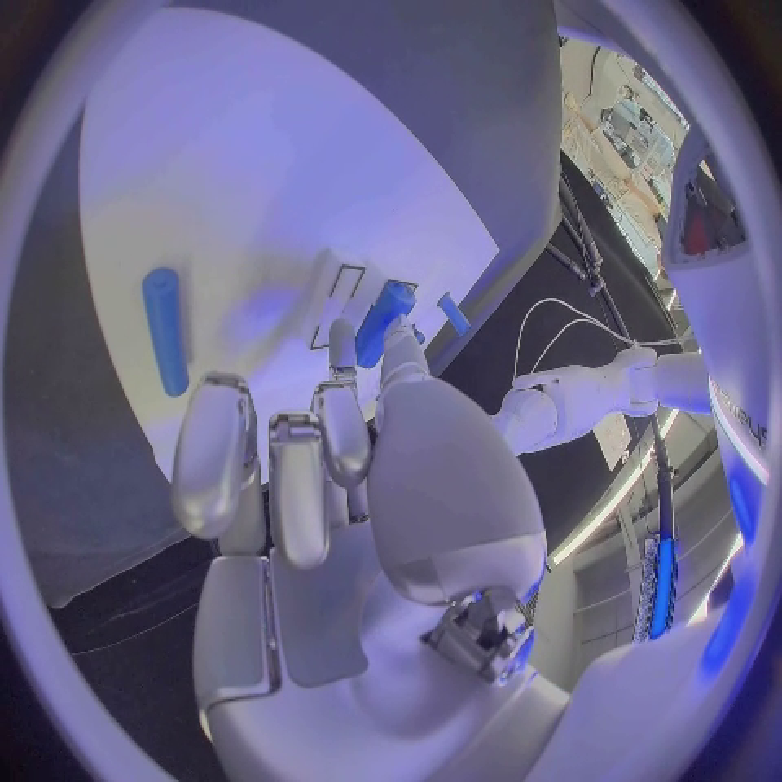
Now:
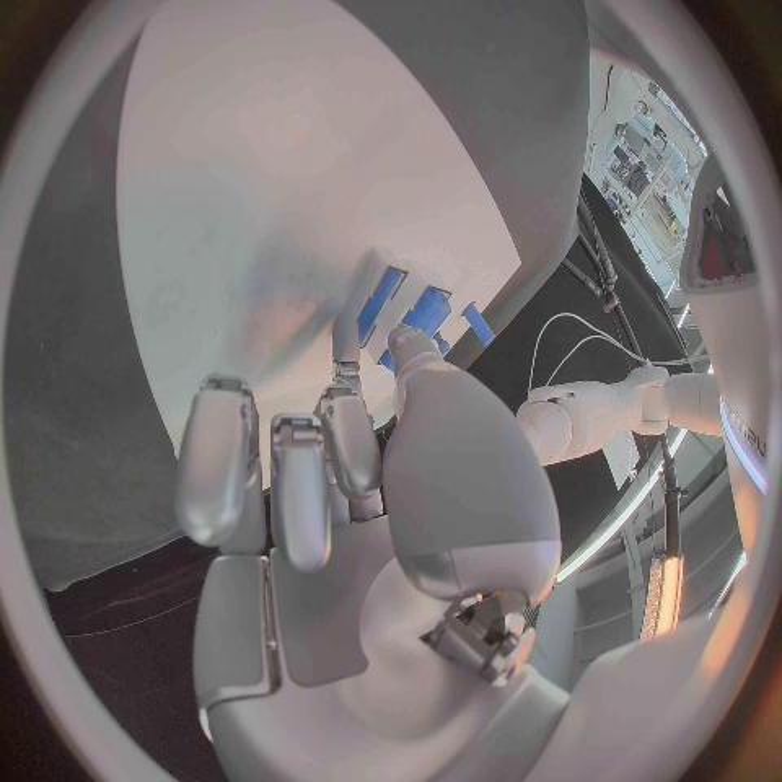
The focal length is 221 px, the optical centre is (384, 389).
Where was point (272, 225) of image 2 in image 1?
[230, 241]
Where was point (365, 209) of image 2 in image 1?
[319, 214]
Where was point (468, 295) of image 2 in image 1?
[442, 286]
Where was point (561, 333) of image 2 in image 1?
[545, 318]
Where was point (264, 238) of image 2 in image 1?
[224, 253]
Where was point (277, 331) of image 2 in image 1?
[246, 335]
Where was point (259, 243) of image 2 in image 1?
[220, 258]
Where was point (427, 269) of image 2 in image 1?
[388, 264]
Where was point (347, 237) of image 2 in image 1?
[304, 242]
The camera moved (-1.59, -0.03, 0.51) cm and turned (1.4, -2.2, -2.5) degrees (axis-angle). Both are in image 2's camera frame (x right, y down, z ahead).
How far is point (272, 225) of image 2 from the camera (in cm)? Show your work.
In image 1: (230, 241)
Lens distortion: too large to triangulate
Depth ~ 6.7 cm
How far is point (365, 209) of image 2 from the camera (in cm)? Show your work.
In image 1: (319, 214)
Lens distortion: too large to triangulate
Depth ~ 8.7 cm
